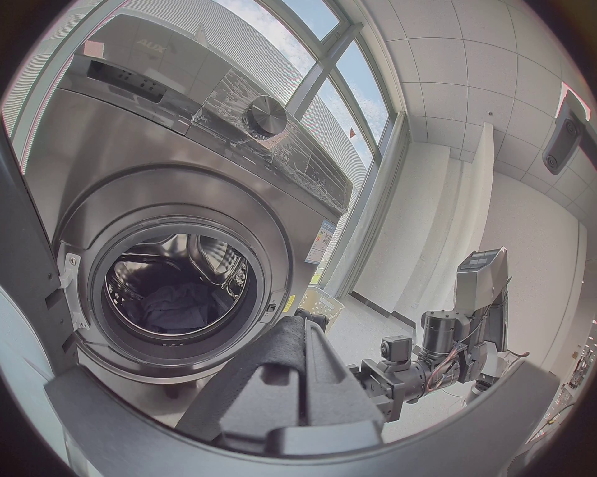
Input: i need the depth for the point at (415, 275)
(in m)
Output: 1.927 m
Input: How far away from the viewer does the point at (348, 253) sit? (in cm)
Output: 191.4 cm
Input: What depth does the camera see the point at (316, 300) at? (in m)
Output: 1.002 m
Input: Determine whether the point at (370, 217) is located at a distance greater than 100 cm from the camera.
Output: yep
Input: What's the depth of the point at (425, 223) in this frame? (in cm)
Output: 190.9 cm
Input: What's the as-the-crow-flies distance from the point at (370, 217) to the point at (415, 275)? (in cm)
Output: 109.9 cm
